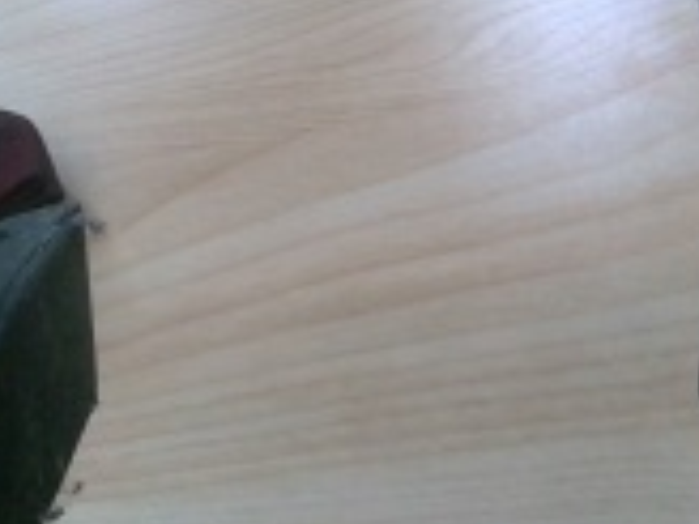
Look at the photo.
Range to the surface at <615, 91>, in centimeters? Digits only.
18.7

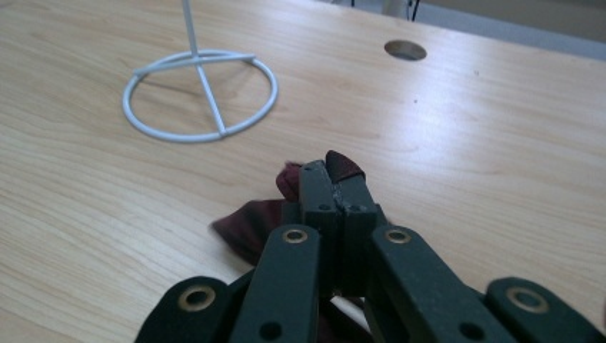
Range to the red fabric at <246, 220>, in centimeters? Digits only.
18.3

